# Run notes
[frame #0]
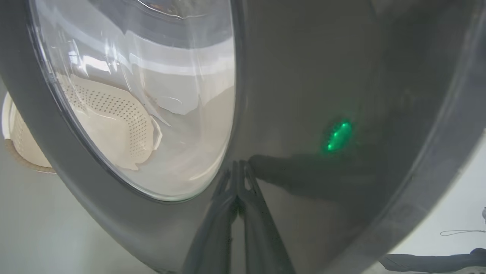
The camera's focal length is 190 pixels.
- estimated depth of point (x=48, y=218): 39.5 centimetres
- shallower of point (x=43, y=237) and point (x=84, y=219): point (x=43, y=237)
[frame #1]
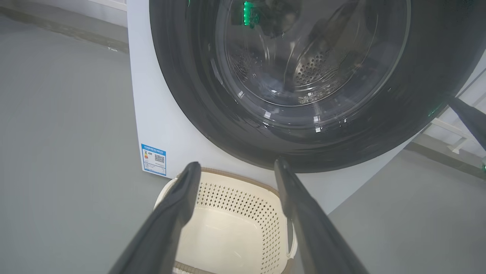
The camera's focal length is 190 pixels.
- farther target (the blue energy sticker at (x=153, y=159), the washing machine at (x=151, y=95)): the blue energy sticker
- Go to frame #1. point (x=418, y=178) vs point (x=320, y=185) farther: point (x=418, y=178)
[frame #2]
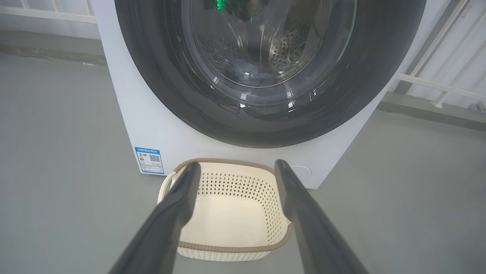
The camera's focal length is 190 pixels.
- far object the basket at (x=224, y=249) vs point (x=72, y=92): point (x=72, y=92)
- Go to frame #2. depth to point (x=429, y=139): 99.7 centimetres
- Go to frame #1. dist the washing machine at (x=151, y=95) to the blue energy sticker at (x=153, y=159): 19.9 centimetres
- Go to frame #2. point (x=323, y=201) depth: 58.9 centimetres
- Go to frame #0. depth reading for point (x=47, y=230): 38.7 centimetres
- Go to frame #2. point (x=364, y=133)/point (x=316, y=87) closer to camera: point (x=316, y=87)
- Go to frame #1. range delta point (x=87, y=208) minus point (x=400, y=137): 12.0 centimetres
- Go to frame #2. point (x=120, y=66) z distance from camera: 35.3 centimetres
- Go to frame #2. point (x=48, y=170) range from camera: 52.6 centimetres
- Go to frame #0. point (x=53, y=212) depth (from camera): 40.4 centimetres
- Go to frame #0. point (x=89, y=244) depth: 42.9 centimetres
